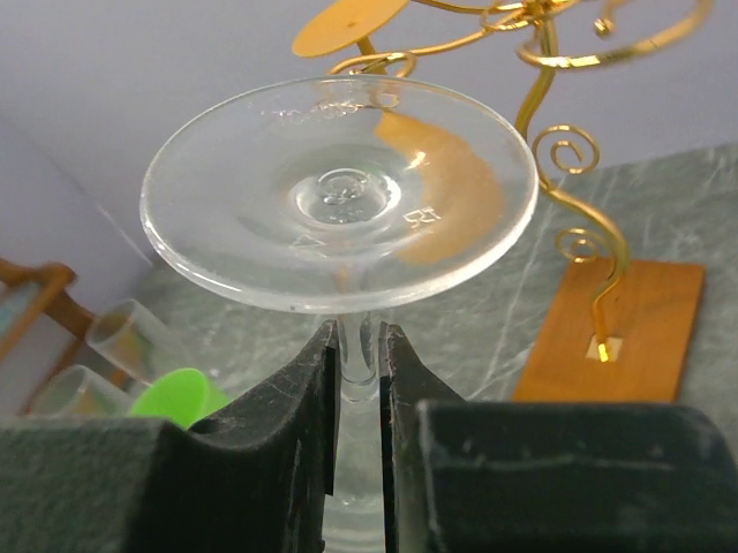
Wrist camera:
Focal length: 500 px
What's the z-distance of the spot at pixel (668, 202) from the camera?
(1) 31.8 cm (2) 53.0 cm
(2)
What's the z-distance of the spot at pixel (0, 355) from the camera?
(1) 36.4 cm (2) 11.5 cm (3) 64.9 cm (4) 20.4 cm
(3)
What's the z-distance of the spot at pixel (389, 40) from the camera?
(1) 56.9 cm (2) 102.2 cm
(1)
